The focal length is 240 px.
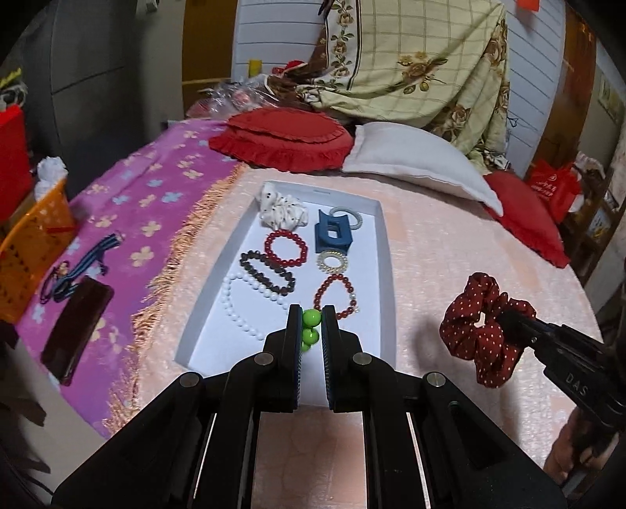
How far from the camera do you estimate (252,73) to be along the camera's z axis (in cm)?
92.0

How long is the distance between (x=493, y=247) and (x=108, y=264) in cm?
74.0

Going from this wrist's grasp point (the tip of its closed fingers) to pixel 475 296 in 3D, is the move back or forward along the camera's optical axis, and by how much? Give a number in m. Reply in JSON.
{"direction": "forward", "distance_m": 0.037}

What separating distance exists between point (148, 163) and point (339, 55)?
88.3 centimetres

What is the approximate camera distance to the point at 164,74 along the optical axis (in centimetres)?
95.9

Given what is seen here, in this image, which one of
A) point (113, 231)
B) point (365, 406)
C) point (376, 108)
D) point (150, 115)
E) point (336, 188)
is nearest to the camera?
point (365, 406)

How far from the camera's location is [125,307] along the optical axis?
0.788 feet

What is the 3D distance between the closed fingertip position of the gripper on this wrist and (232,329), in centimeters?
15.0

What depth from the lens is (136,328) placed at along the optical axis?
0.730 feet

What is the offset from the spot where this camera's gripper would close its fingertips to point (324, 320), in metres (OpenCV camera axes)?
(0.007, -0.005, -0.020)

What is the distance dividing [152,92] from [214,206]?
1.459m

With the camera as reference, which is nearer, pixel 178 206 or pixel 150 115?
pixel 178 206

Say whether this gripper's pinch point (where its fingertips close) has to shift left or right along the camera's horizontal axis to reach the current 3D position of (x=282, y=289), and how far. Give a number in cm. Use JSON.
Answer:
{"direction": "left", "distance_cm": 3.2}

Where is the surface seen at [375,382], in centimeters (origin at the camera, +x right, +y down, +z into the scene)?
(2.1, 4.0, 6.7)

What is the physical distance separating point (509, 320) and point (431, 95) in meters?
0.961

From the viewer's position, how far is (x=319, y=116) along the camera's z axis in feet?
1.858

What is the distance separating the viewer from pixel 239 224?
0.326 m

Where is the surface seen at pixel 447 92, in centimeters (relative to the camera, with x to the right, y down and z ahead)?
(54.2, -64.3, 67.0)

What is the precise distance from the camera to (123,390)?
0.563 ft

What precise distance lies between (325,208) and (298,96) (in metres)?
0.652

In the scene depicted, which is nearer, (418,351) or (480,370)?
(480,370)

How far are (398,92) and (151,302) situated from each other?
108.3cm

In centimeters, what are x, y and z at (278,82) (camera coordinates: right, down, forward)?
(-13.1, -73.4, 82.2)

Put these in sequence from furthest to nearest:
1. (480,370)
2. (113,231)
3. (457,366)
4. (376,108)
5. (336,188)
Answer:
(376,108) → (336,188) → (113,231) → (457,366) → (480,370)

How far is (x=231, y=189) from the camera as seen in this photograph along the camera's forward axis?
43.6 centimetres

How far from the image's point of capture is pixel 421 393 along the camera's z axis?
0.063 metres

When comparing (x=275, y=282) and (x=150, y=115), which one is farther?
(x=150, y=115)
